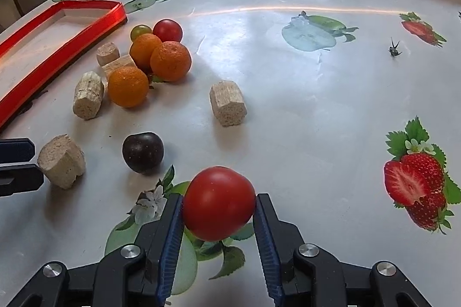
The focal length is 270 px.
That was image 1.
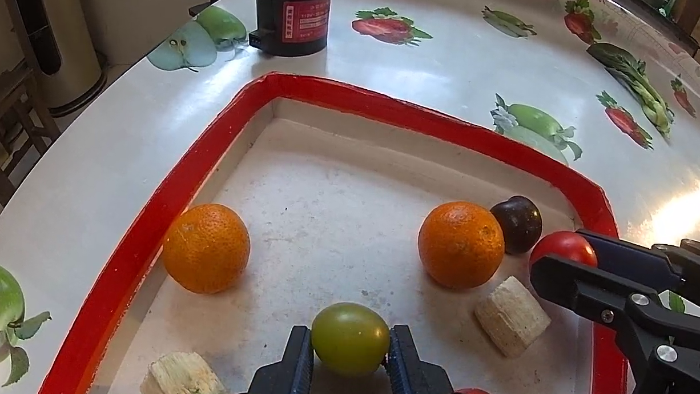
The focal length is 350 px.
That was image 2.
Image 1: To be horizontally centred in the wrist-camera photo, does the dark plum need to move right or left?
right
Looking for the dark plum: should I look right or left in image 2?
right
